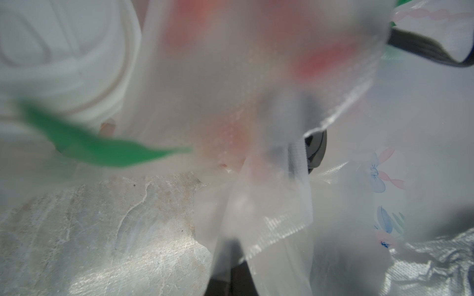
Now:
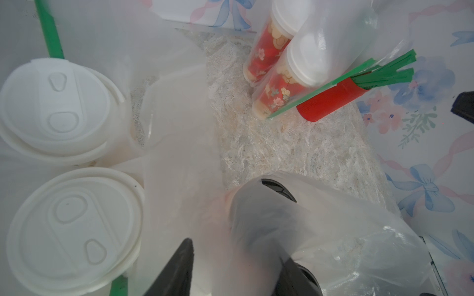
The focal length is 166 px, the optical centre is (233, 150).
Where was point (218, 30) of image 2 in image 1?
out of view
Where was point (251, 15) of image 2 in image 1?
out of view
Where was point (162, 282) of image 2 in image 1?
on the gripper
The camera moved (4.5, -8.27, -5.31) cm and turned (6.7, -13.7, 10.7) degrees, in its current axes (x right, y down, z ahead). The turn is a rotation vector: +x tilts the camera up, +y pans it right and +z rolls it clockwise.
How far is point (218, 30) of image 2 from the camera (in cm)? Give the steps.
Match in image 1: out of view, so can't triangulate
Depth ≈ 45.4 cm
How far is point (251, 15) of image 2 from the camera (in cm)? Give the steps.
Match in image 1: out of view, so can't triangulate
Depth ≈ 48.5 cm
